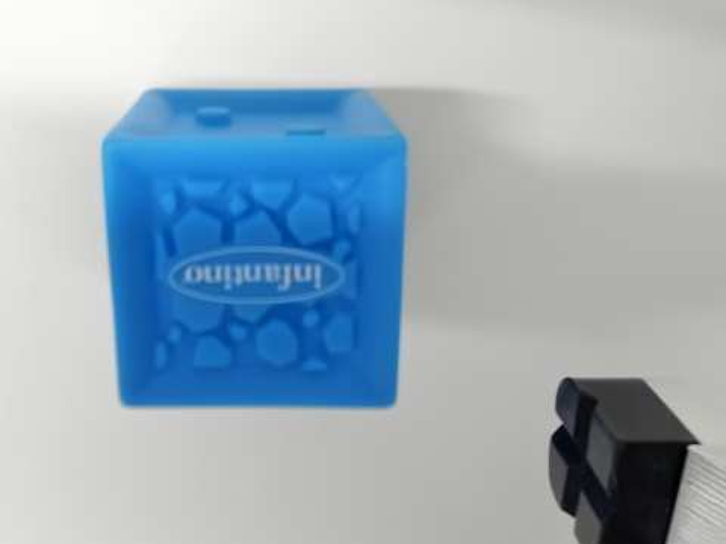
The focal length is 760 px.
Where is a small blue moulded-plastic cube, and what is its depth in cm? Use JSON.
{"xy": [256, 201], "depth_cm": 13.7}
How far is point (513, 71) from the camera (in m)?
0.179
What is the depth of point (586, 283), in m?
0.194
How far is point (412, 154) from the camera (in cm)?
18.4
